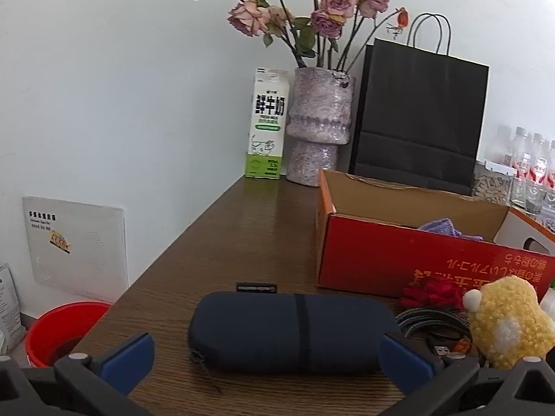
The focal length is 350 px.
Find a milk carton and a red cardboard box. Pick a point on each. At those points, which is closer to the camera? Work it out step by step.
Milk carton: at (268, 121), depth ≈ 69.4 cm
Red cardboard box: at (436, 263), depth ≈ 29.9 cm
Depths: 29.9 < 69.4
Answer: red cardboard box
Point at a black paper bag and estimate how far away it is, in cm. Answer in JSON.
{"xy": [421, 116], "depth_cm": 63.0}
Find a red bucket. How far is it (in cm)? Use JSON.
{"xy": [65, 329], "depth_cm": 95.7}
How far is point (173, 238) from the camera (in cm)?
94.0
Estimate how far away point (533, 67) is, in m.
0.609
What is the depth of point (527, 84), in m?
0.630
